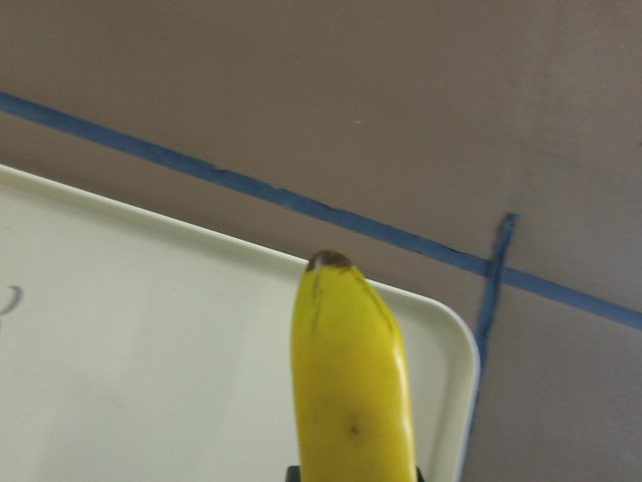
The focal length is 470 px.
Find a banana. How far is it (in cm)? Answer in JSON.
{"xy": [353, 411], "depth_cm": 11.2}
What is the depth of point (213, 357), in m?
0.25
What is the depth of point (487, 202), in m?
0.29
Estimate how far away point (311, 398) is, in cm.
11.6
